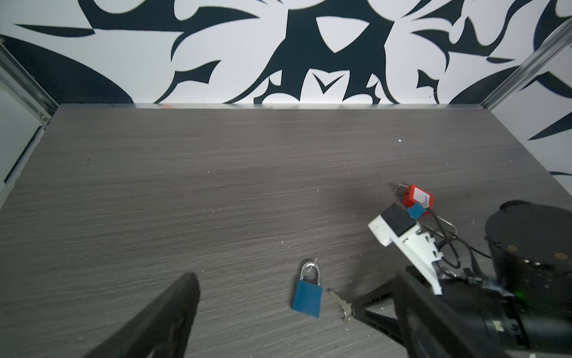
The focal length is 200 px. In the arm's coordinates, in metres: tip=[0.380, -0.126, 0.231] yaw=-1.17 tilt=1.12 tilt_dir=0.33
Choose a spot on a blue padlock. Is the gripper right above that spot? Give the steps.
Blue padlock: at (307, 303)
Where the gripper would land: (267, 317)
Error right in the picture ≈ 0.052 m
Error up in the picture ≈ 0.014 m
Picture right, in the arm's axes = (cos(yaw), sin(yaw)) = (cos(-1.17), sin(-1.17)) = (0.390, -0.921)
Picture up, in the arm's axes = (-sin(yaw), cos(yaw)) = (0.921, 0.390)
Move = error right × picture right + error up × picture up = 0.052 × (0.390, -0.921) + 0.014 × (0.921, 0.390) = (0.033, -0.042) m
Goal = tip + move = (0.380, -0.126) + (0.033, -0.042) = (0.413, -0.168) m
Length of the move = √(0.033² + (-0.042)²) = 0.053 m
Lined up (within 0.02 m)? 0.053 ≥ 0.02, so no
